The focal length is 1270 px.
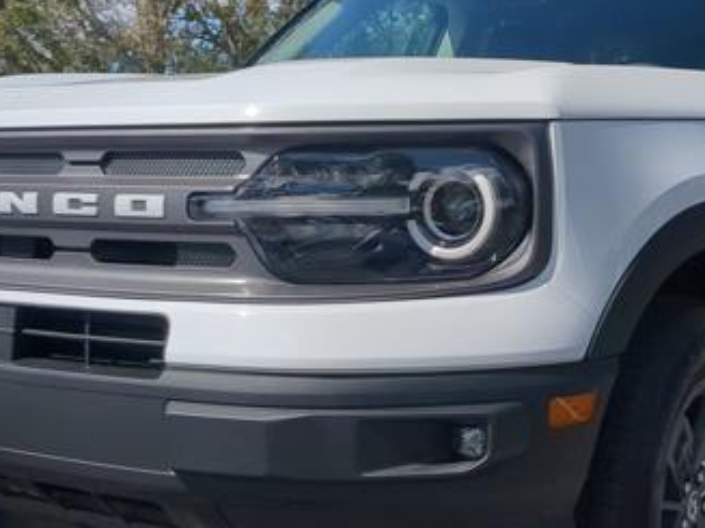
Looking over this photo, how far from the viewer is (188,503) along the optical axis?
7.64 feet

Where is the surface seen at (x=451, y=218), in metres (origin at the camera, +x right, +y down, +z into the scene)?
(0.18, -0.08, 2.32)

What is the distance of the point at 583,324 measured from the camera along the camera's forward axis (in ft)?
7.73

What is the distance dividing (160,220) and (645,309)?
1.02m

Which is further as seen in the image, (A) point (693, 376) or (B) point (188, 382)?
(A) point (693, 376)

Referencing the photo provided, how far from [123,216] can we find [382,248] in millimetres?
532

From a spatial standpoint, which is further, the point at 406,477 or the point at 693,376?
the point at 693,376

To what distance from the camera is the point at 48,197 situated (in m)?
2.60

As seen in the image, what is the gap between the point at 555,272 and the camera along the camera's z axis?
2323mm

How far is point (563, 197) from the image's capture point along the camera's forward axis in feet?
7.68

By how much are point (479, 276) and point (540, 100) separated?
13.9 inches

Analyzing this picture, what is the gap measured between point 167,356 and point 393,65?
885 millimetres

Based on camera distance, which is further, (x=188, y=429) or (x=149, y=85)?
(x=149, y=85)

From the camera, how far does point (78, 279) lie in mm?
2515

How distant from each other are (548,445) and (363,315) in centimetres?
43

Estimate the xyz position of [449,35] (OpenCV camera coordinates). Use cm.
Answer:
(30, -71, 392)

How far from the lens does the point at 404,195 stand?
2.31 meters

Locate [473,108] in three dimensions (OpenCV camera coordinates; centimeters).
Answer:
(22, -29, 232)

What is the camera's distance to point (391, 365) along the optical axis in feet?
7.33

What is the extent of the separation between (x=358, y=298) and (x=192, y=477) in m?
0.43

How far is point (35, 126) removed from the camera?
104 inches
